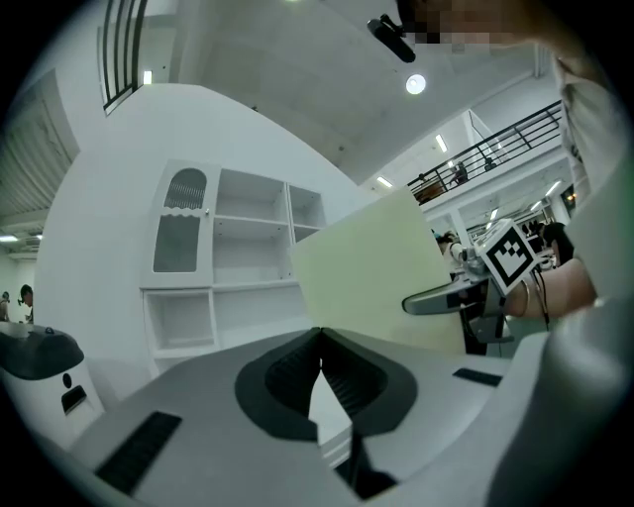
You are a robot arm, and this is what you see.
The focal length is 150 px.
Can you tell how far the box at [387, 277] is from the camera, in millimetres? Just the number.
209

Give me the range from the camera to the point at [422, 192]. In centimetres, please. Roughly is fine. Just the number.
380

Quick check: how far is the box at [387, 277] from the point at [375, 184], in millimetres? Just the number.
6263

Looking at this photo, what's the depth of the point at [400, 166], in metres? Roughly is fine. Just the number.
4.97

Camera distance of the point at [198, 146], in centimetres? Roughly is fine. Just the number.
80

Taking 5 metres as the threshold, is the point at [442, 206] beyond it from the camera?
no

